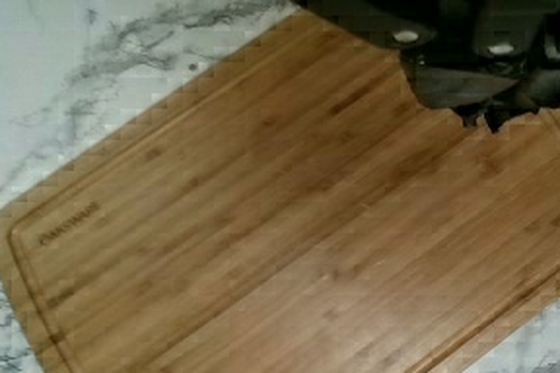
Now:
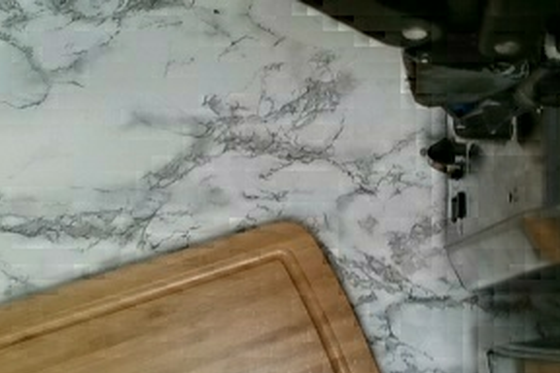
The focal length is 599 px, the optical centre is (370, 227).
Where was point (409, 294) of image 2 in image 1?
out of view
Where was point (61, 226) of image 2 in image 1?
[229, 10]
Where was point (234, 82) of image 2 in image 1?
out of view
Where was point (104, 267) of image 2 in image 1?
[272, 29]
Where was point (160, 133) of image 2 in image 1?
out of view
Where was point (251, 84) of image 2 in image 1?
out of view
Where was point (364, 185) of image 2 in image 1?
out of view
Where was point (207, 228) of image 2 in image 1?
out of view
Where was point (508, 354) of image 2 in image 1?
out of view
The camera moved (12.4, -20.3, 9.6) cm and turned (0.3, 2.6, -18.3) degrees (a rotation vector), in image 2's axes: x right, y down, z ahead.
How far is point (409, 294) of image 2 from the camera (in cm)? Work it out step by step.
Match in image 1: out of view, so can't triangulate
Estimated depth ≈ 40.3 cm
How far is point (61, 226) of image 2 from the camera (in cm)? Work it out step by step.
Match in image 1: (229, 10)
Lens distortion: small
With the camera's turn undone = (229, 10) rotated by (-0.3, -2.6, 18.3) degrees = (277, -26)
Shift in y = -26 − 226 = -252 px
Pixels from centre = -26 − 227 = -253 px
Depth = (focal length × move down − pixels from centre × move ahead) ÷ shift = (599 × (-20.3) − (-253) × 9.6) ÷ (-252) = (-12159.7 − (-2428.8)) ÷ (-252) = -9730.9 ÷ (-252) = 38.6 cm
